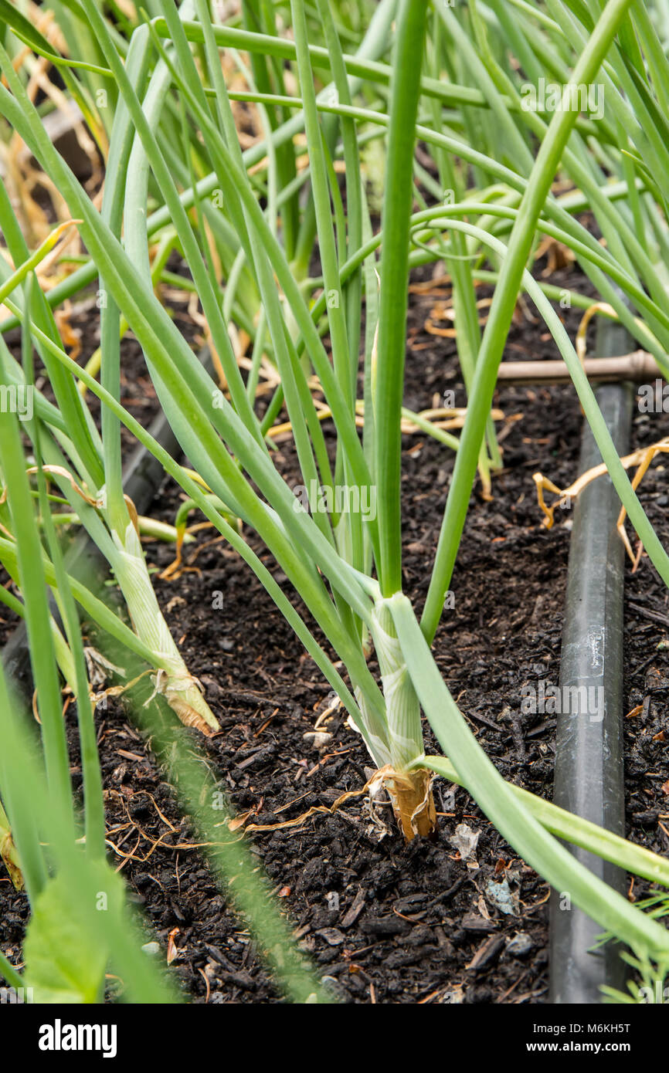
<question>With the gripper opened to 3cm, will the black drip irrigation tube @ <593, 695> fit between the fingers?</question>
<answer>Yep</answer>
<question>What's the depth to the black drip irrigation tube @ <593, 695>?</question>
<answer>The z-distance from the camera to the black drip irrigation tube @ <593, 695> is 37.8cm.</answer>
